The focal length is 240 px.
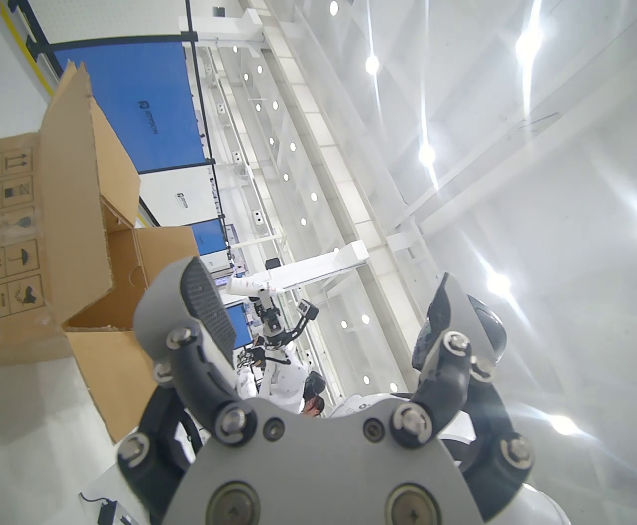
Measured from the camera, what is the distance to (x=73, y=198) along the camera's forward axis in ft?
0.61

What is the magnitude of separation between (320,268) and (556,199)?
477.2cm

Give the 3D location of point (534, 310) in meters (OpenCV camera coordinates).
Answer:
(3.571, 0.840, 3.901)

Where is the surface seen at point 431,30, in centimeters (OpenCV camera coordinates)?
(186.5, -412.4, 390.8)

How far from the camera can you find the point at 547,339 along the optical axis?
3.82 meters

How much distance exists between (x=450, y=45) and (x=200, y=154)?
4.46 metres

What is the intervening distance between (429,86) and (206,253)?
5481mm

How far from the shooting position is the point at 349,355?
22.906ft

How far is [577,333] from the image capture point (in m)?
3.46

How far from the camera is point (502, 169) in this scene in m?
3.80

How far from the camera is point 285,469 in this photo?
50mm

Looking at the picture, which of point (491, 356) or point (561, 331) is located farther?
point (561, 331)

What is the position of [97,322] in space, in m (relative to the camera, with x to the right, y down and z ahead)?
(-0.460, 0.122, 0.455)

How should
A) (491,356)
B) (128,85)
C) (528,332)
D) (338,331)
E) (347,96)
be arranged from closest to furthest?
(491,356), (128,85), (528,332), (347,96), (338,331)

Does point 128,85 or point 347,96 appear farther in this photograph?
point 347,96

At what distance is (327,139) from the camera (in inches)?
239.66

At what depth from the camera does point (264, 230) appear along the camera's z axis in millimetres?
7253

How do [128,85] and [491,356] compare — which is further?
[128,85]

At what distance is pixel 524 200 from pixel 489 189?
1.859 ft

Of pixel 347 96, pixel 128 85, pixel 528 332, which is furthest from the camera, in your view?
pixel 347 96

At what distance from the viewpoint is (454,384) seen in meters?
0.07

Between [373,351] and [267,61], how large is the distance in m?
8.79

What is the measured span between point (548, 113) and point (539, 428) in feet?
17.59
